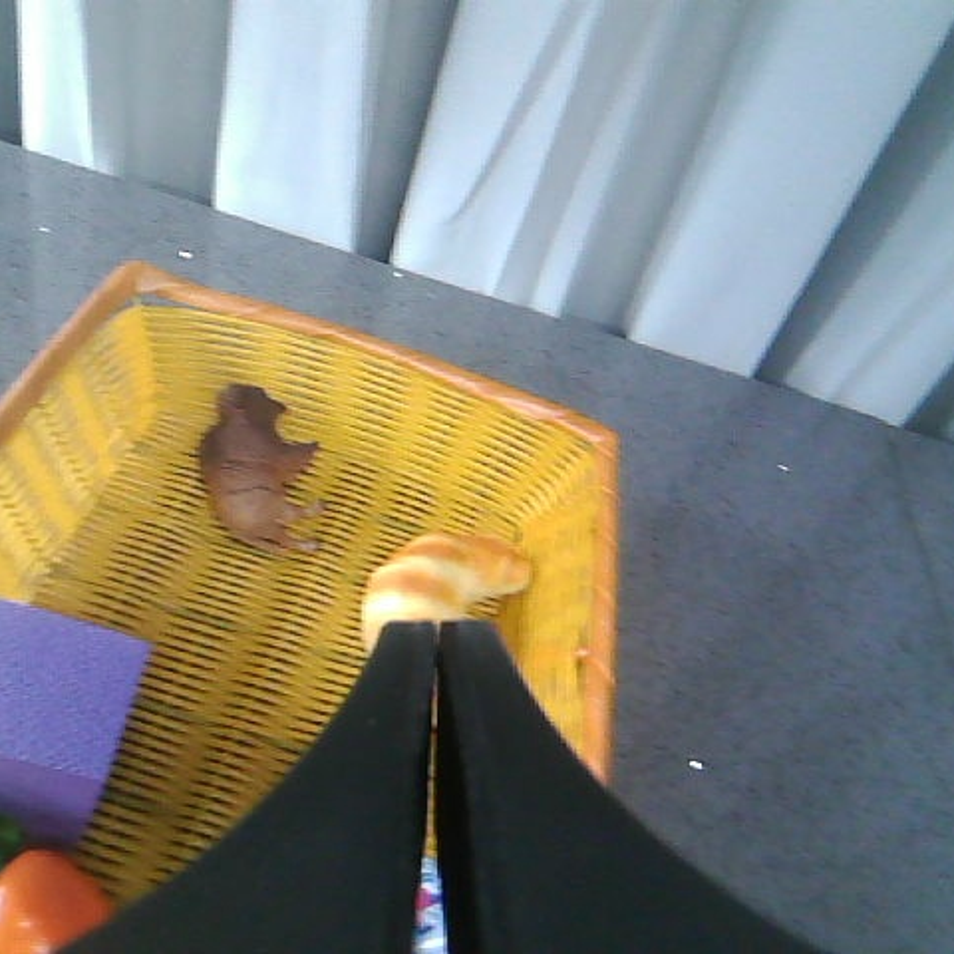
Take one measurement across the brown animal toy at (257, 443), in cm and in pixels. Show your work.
Actual size: about 8.8 cm
Edges: (252, 386), (267, 548)
Size in the image = sqrt((267 - 252)^2 + (548 - 386)^2) = 163 px
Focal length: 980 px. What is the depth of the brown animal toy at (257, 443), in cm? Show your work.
Depth = focal length * actual size / size in the image = 980 * 8.8 / 163 = 52.9 cm
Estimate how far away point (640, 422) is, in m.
0.663
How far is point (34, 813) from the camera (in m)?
0.352
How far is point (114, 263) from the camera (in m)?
0.641
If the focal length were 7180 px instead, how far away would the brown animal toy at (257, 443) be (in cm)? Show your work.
Depth = focal length * actual size / size in the image = 7180 * 8.8 / 163 = 387.6 cm
